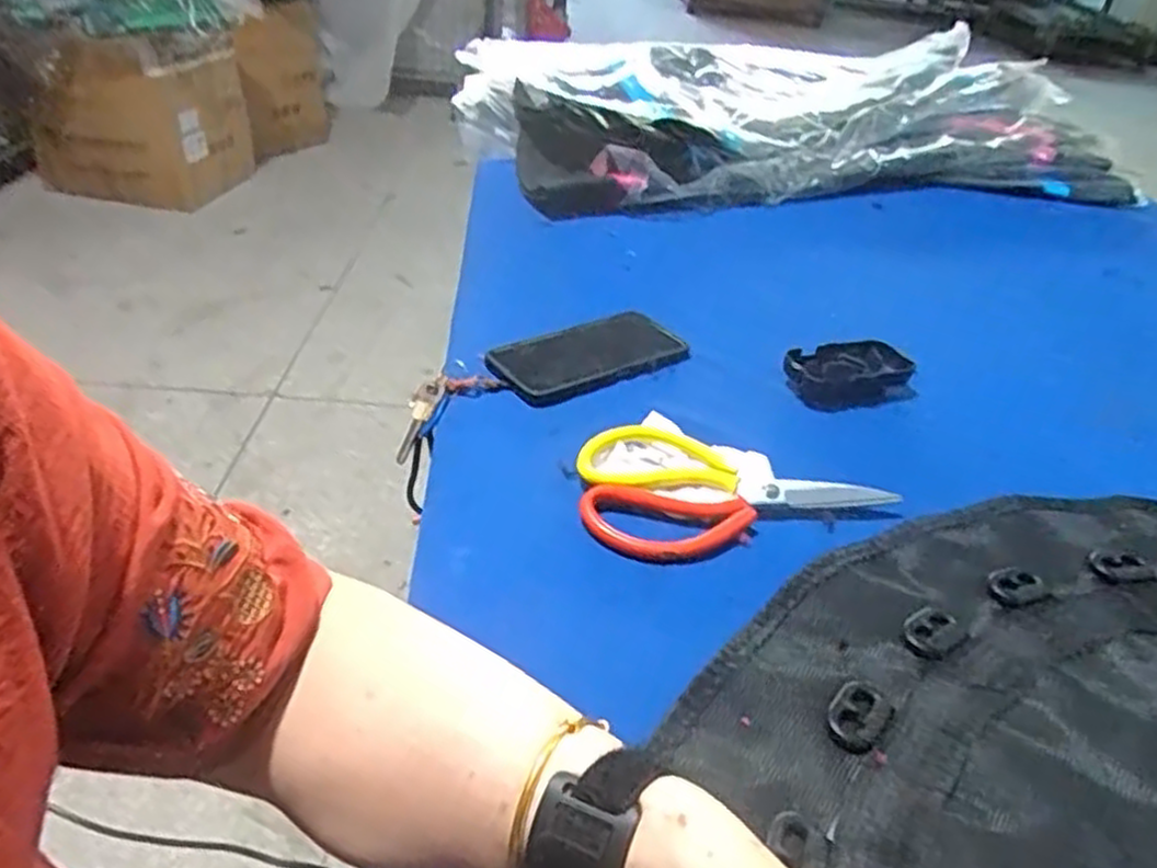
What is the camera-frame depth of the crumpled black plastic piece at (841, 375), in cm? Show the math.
Edges: (787, 384), (916, 366)
Real span across the view ≈ 10.8 cm
Span in the image = √((916 - 787)² + (384 - 366)²) = 130 px
Focal length ≈ 810 px
Distance from the camera = focal length × real span / span in the image = 810 × 10.8 / 130 = 67.3 cm
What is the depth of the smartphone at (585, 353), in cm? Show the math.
Edges: (501, 381), (673, 333)
Real span across the view ≈ 14.7 cm
Span in the image = √((673 - 501)² + (381 - 333)²) = 179 px
Distance from the camera = focal length × real span / span in the image = 810 × 14.7 / 179 = 66.5 cm
